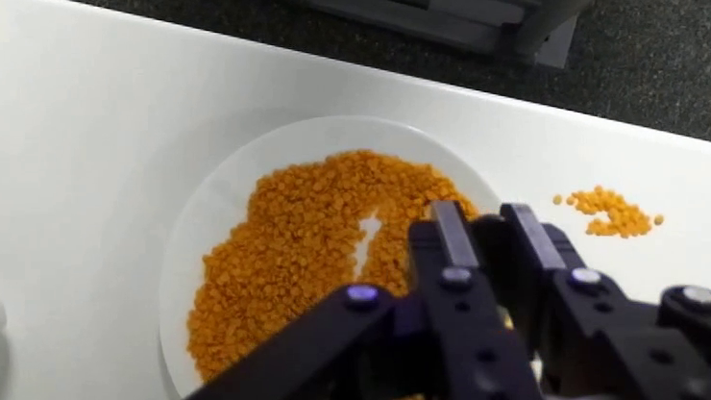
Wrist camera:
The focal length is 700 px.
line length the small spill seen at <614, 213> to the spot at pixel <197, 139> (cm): 21.9
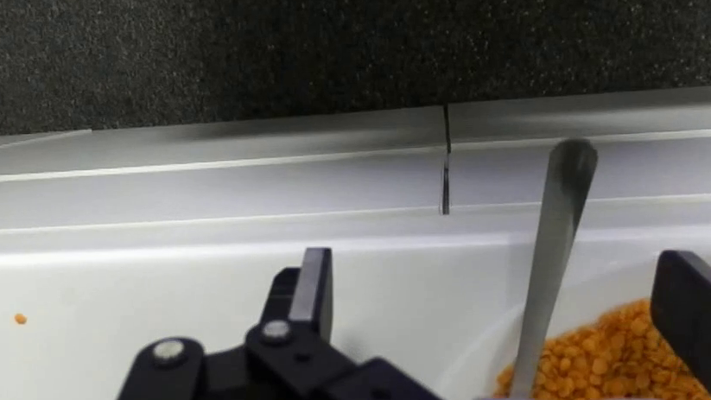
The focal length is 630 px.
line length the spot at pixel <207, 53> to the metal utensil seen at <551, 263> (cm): 100.4
